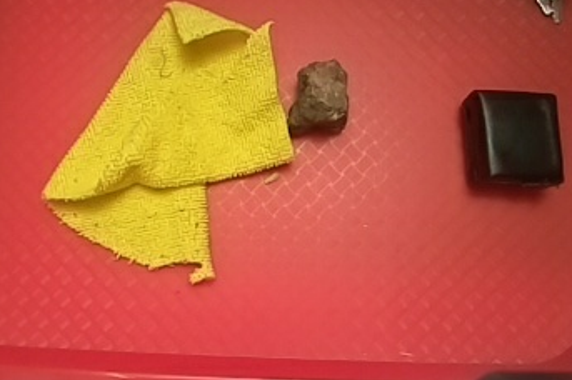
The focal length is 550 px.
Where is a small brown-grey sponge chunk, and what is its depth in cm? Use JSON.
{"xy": [321, 97], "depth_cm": 27.2}
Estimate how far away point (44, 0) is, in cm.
31.3
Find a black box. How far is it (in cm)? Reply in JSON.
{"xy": [512, 137], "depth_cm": 27.6}
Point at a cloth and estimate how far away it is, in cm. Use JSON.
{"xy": [172, 137], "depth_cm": 29.3}
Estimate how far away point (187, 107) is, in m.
0.297
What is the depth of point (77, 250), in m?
0.298
